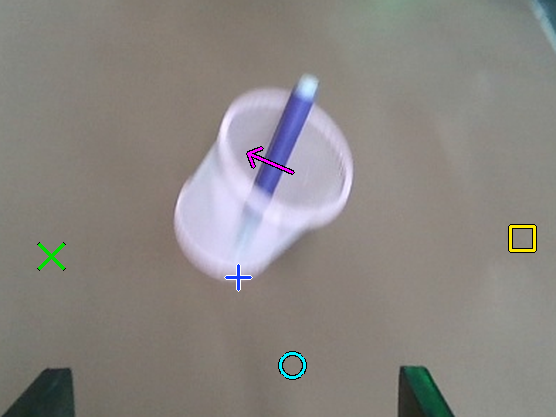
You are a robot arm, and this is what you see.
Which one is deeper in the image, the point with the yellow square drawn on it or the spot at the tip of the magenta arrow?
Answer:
the point with the yellow square drawn on it
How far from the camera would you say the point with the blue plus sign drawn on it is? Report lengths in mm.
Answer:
approx. 388 millimetres
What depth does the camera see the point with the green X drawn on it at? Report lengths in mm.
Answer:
approx. 335 millimetres
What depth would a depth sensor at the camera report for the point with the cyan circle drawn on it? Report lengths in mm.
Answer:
approx. 376 millimetres
